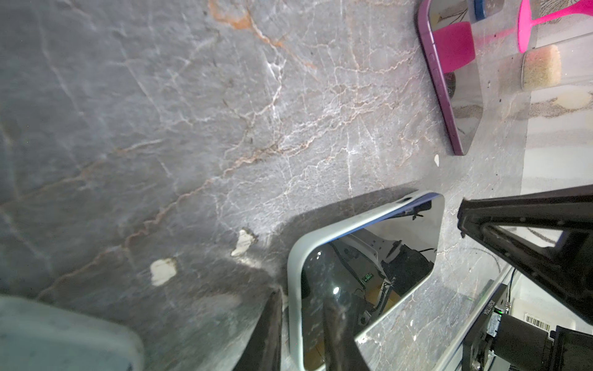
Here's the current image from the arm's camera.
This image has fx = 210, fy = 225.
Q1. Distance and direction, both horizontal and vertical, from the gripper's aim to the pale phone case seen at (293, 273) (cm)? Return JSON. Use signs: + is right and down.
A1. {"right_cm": -0.4, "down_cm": -1.0}

